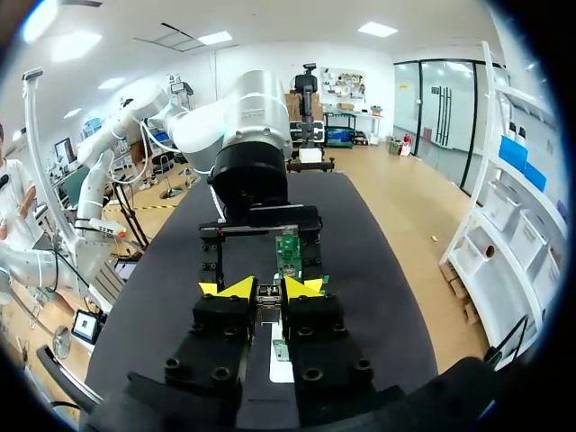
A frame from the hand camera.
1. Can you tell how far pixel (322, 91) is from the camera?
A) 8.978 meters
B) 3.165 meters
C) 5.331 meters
B
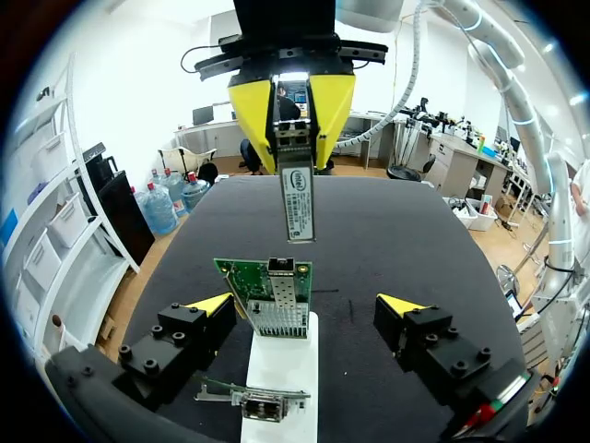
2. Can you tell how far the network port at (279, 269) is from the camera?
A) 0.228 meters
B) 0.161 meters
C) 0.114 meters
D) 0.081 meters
C
